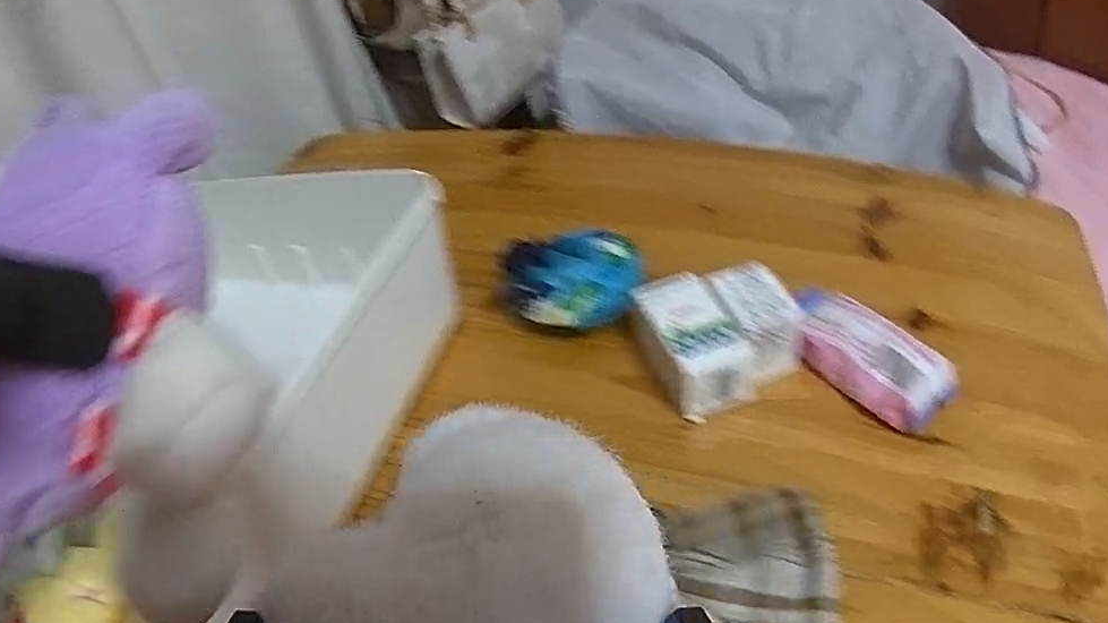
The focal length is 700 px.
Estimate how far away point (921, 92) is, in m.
0.542
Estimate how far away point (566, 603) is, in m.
0.103
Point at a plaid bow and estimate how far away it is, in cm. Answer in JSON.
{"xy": [756, 557], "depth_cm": 26.5}
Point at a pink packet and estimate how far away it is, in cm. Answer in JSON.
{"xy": [875, 359], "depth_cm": 28.9}
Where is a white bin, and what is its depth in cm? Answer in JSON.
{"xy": [394, 297], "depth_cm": 31.5}
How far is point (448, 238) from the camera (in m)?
0.454
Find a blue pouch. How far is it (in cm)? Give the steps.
Position in the image: (575, 280)
Edges: (505, 295), (643, 268)
Size in the image = √((643 − 505)² + (295 − 268)²) = 141 px
Physical size ≈ 7.6 cm
Depth = focal length × physical size ÷ size in the image = 700 × 7.6 ÷ 141 = 37.7 cm
